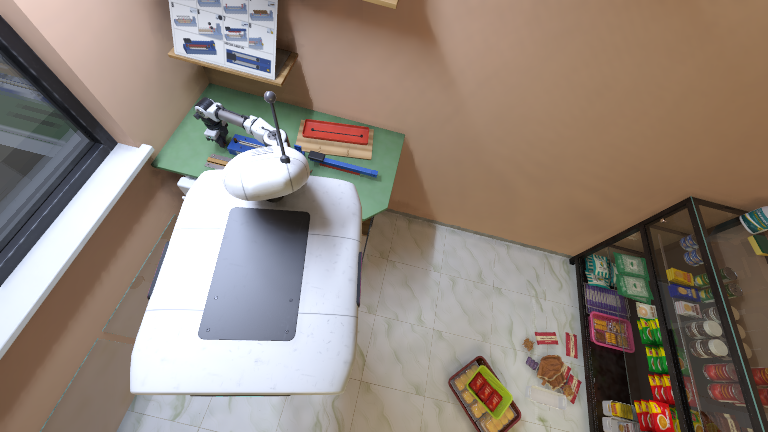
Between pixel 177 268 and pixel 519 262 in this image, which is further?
pixel 519 262

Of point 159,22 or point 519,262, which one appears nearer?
point 159,22

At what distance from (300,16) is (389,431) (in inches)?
84.35

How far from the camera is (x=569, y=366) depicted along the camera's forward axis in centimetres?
211.8

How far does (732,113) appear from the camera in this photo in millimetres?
1227

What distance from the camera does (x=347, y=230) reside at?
767 mm

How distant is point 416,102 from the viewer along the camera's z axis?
1.501m

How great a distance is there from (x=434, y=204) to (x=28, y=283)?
77.49 inches

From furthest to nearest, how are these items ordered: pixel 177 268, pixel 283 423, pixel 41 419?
pixel 283 423, pixel 41 419, pixel 177 268

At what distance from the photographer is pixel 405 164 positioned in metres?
1.919

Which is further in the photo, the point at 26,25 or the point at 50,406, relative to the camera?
the point at 50,406

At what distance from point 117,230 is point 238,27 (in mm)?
972

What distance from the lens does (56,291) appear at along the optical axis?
3.681 feet

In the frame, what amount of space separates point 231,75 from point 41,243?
104.1cm

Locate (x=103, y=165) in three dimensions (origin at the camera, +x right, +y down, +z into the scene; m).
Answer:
(-1.128, -0.203, 1.265)

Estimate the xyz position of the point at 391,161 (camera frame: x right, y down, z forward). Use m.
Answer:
(0.038, -0.277, 1.598)

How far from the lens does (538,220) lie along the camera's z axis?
2135 millimetres

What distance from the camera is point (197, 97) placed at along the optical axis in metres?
1.609

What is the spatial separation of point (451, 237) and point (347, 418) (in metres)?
1.392

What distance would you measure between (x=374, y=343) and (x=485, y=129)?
56.75 inches

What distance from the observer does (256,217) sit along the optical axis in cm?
73.5

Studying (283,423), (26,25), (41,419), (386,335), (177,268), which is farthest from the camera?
(386,335)

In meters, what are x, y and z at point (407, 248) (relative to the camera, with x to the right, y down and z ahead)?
(0.176, 0.243, 2.351)
